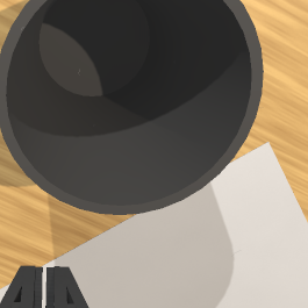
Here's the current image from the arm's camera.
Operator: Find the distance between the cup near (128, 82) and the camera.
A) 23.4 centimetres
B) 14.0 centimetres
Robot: A
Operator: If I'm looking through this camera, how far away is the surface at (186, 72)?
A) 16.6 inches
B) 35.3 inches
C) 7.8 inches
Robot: C
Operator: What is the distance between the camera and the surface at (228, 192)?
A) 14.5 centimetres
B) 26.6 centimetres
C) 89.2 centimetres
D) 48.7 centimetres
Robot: B
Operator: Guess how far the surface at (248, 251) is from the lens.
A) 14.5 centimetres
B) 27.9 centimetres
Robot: B
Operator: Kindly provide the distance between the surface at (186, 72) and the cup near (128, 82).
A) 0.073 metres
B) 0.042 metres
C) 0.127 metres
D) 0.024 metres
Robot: B
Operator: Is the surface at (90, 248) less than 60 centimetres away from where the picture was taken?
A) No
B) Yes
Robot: B
